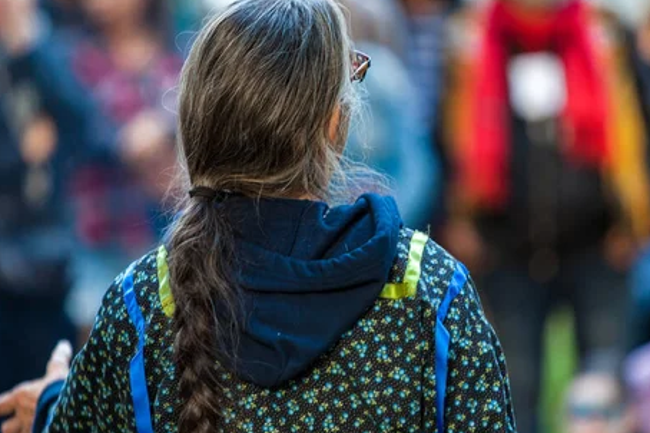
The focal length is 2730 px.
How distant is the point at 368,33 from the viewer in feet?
31.5

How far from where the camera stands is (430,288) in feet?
11.5

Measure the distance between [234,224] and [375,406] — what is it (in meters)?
0.31

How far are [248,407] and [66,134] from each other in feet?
20.5

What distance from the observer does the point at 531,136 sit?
991 cm

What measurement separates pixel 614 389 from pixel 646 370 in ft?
0.66

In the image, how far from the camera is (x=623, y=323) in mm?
10048

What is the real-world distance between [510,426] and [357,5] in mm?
6112

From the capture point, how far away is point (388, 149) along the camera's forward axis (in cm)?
937

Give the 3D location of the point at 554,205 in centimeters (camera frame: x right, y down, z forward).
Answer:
(83, -4, 989)

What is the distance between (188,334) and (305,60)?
1.25ft

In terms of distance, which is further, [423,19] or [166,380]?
[423,19]

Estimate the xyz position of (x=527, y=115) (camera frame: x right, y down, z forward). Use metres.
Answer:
(0.73, -0.37, 9.90)

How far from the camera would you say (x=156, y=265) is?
144 inches

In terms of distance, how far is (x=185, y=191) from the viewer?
12.5 ft

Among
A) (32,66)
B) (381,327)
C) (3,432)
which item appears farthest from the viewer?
(32,66)

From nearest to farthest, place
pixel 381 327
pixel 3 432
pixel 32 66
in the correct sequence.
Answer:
1. pixel 381 327
2. pixel 3 432
3. pixel 32 66

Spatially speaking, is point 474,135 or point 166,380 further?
point 474,135

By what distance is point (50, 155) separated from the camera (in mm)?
9648

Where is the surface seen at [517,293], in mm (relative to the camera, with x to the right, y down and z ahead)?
(700, 278, 9924)

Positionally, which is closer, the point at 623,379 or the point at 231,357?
the point at 231,357

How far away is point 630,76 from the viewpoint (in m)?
10.3

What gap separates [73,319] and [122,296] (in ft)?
18.6
